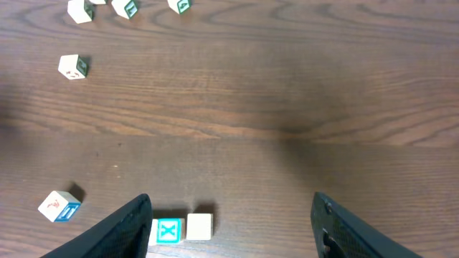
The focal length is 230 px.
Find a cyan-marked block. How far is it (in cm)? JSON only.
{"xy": [171, 226], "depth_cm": 29.5}
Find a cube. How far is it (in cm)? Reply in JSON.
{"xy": [59, 206], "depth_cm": 31.2}
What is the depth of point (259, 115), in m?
0.376
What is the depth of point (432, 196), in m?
0.321
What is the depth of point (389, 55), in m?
0.404
